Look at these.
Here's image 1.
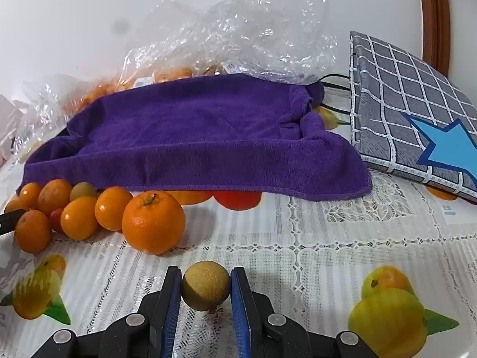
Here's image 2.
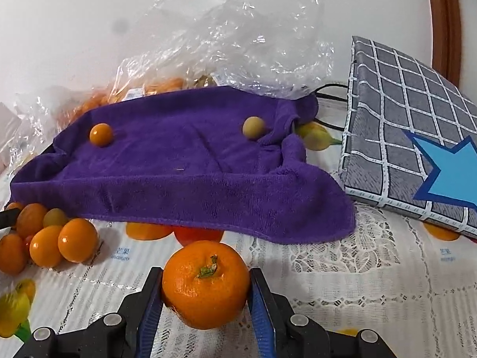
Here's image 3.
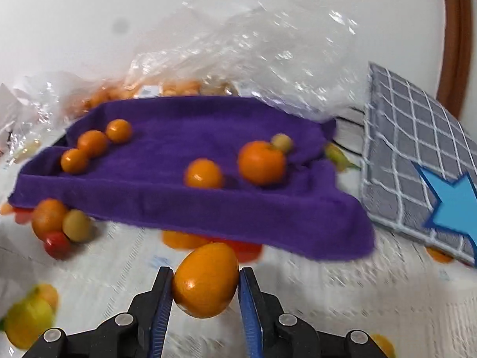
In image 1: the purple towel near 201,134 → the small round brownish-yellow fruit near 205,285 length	188 mm
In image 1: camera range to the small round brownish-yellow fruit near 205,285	106 mm
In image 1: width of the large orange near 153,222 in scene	41 mm
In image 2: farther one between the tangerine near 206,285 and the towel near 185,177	the towel
